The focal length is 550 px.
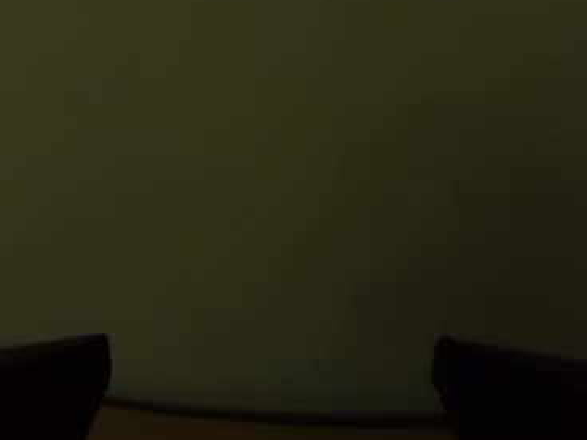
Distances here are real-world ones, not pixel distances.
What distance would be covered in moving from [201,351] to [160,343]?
0.034 m

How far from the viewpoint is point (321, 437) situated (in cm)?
50.3

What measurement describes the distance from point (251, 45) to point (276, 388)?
28.9 centimetres

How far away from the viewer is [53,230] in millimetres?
376

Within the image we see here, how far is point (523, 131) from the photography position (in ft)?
1.144

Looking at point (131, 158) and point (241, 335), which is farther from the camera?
point (241, 335)

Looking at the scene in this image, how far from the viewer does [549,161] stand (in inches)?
14.12

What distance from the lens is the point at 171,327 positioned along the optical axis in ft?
1.390

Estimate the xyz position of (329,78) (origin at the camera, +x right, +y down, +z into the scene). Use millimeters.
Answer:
(22, -86, 331)

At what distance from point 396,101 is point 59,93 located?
21.6 cm

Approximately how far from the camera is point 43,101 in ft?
1.081

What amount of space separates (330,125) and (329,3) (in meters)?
0.077

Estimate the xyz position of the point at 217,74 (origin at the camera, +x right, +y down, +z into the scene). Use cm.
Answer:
(-4.6, -8.9, 32.7)

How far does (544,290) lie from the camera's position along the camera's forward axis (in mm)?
412

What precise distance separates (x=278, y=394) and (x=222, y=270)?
141 millimetres

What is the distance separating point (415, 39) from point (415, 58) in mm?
12

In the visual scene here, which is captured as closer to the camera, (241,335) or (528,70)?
(528,70)

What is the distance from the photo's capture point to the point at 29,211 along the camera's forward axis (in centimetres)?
36.8

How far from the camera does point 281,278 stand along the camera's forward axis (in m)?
0.403

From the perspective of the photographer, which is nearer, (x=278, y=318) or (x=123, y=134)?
(x=123, y=134)

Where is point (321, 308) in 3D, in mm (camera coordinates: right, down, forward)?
(21, 68, 418)
